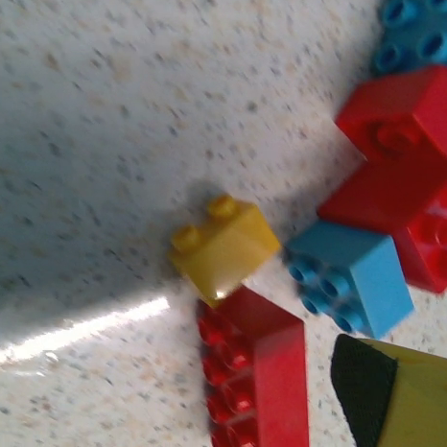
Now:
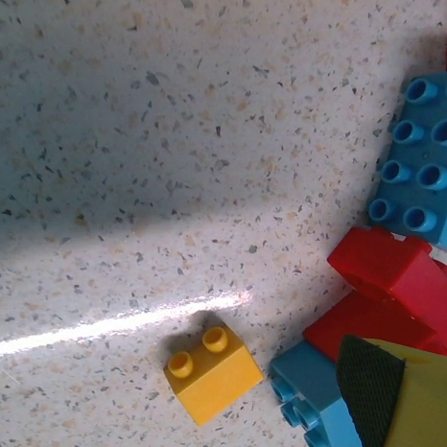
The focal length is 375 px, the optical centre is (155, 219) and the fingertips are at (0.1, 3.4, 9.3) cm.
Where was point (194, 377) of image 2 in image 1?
[201, 246]
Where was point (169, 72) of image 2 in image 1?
out of view
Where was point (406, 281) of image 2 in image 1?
[429, 105]
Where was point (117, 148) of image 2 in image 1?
out of view
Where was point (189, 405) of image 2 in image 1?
[199, 279]
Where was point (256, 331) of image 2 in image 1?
[265, 207]
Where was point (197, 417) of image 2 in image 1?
[210, 291]
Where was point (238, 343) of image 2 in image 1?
[248, 206]
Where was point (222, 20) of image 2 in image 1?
out of view
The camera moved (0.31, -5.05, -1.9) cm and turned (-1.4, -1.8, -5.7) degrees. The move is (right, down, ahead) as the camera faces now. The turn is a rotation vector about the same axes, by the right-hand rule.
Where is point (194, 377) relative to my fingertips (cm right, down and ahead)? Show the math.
Same point in image 1: (201, 246)
Lens distortion: small
Without the rotation = (201, 246) rotated by (1.4, 1.8, 5.7) degrees = (210, 242)
Parallax in y = 242 − 377 = -135 px
Pixels from centre = 242 − 219 = 23 px
Depth = (focal length × move down − pixels from centre × move ahead) / parallax = (375 × (-5.05) − 23 × (-1.9)) / (-135) = (-1893.75 − (-43.7)) / (-135) = -1850.05 / (-135) = 13.7 cm
Right of the camera = (x − centre x) × depth / focal length = (194 − 155) × 13.7 / 375 = 1.4 cm
Down from the camera = (y − centre y) × depth / focal length = (377 − 219) × 13.7 / 375 = 5.8 cm
From the fingertips = (right, down, depth) − fingertips = (1.4, 5.8, 13.7) − (0.1, 3.4, 9.3) = (1.3, 2.4, 4.4) cm
Would the fingertips close on that exact spot? no
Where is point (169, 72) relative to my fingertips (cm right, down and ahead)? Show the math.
Same point in image 1: out of view, so can't triangulate
Depth ≈ 12.3 cm
Right of the camera = (x − centre x) × depth / focal length = (169 − 155) × 12.3 / 375 = 0.5 cm
Down from the camera = (y − centre y) × depth / focal length = (72 − 219) × 12.3 / 375 = -4.8 cm
From the fingertips = (right, down, depth) − fingertips = (0.5, -4.8, 12.3) − (0.1, 3.4, 9.3) = (0.4, -8.2, 3.0) cm
Would the fingertips close on that exact spot? no
